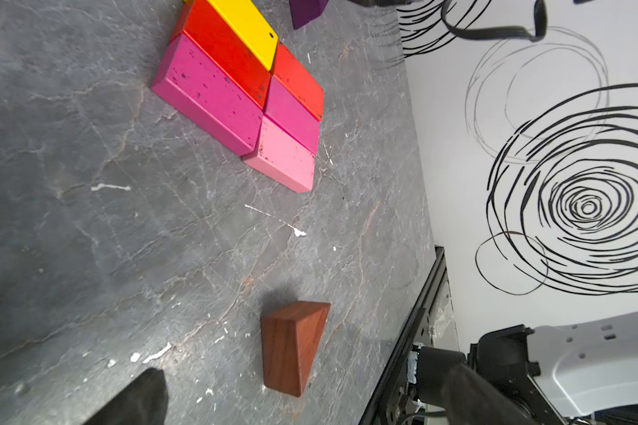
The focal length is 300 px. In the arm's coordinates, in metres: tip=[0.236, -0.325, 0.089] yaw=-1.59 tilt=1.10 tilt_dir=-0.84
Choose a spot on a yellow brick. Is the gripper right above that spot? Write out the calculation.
Yellow brick: pixel (230, 5)
Going straight down, the gripper lands at: (162, 344)
Error right in the image: about 0.018 m
Error up in the image: about 0.177 m
Image right, in the arm's axes = (cos(yaw), sin(yaw)) = (cos(-1.59), sin(-1.59)) = (-0.019, -1.000)
Image up, in the arm's axes = (-sin(yaw), cos(yaw)) = (1.000, -0.019)
Move = error right * image right + error up * image up = 0.018 * (-0.019, -1.000) + 0.177 * (1.000, -0.019) = (0.177, -0.021) m
Target = tip + move = (0.236, -0.325) + (0.177, -0.021) = (0.413, -0.346) m
Length of the move = sqrt(0.177^2 + (-0.021)^2) = 0.178 m
Lined up (within 0.02 m)? 0.178 >= 0.02, so no
